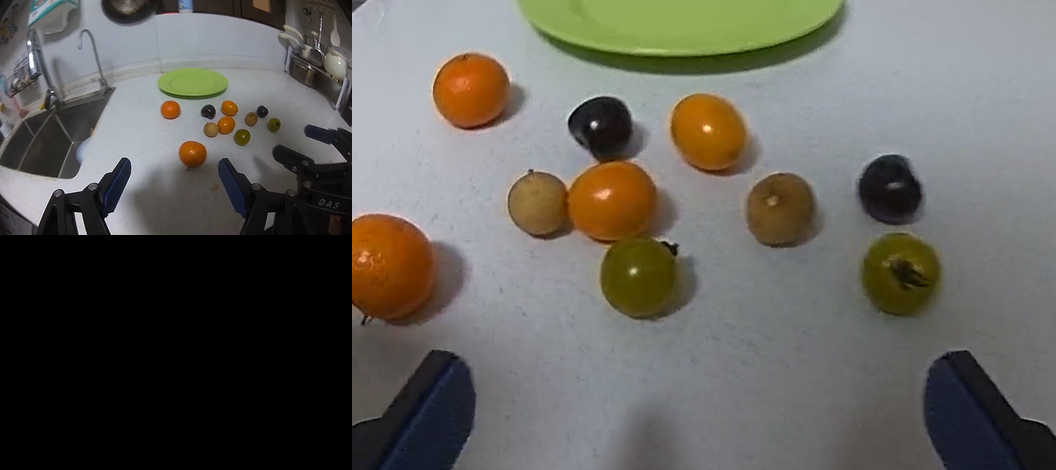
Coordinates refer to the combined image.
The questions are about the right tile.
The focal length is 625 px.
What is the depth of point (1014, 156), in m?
0.292
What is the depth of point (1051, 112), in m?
0.324
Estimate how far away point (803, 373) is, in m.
0.201
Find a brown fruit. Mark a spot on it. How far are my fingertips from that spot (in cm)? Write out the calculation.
Where the fingertips would meet: at (704, 349), depth ≈ 12.9 cm
Brown fruit: at (538, 203), depth ≈ 23.7 cm
Ahead = object depth - fingertip depth = 23.7 - 12.9 = 10.8 cm
Right of the fingertips ≈ -6.3 cm
Down from the fingertips ≈ -2.6 cm
Distance = √(ahead² + right² + down²) = √(10.8² + (-6.3)² + (-2.6)²) = 12.8 cm
